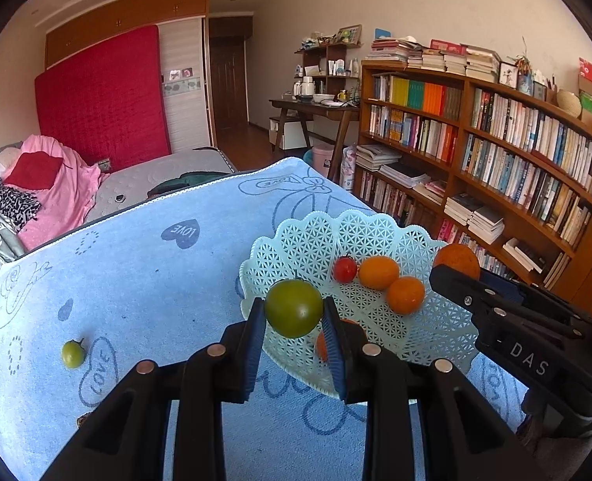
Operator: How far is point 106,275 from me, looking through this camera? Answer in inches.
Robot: Approximately 10.1 inches.
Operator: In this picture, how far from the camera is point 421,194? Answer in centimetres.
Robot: Approximately 130.6 centimetres.
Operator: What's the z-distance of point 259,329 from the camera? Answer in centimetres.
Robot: Approximately 9.9 centimetres.
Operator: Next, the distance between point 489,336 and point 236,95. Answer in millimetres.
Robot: Approximately 5626 millimetres.
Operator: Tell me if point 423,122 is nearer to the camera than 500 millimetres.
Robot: No.
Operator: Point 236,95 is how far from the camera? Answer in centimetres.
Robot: Approximately 446.9 centimetres.
